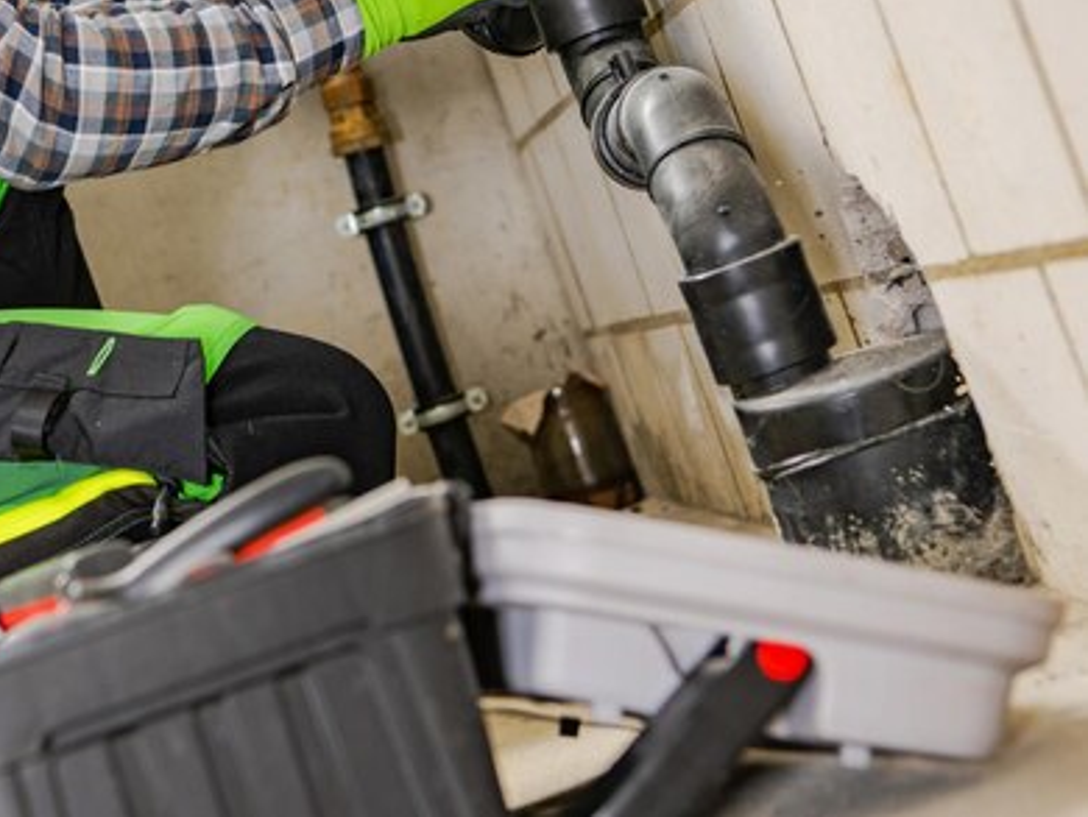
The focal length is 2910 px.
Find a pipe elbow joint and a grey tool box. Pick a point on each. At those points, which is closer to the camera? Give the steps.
Pipe elbow joint: pixel (662, 124), depth: about 183.9 cm
Grey tool box: pixel (751, 589), depth: about 144.2 cm
Depths: 144.2 < 183.9
Closer to the camera: grey tool box
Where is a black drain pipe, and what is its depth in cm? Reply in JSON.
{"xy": [403, 280], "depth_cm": 262.2}
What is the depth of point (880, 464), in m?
1.72
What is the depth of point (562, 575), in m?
1.44
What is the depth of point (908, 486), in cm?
172.5
